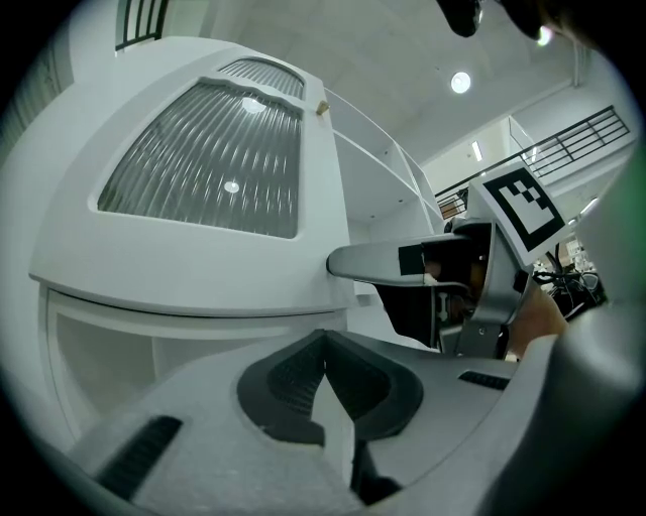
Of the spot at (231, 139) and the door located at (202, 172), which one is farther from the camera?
The farther one is the spot at (231, 139).
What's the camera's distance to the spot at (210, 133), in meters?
Looks like 0.11 meters.
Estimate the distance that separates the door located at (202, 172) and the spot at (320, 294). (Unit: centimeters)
The distance is about 15 centimeters.
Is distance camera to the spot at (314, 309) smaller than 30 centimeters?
Yes
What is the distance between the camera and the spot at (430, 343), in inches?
4 inches from the camera.
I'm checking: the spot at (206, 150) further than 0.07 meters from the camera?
Yes
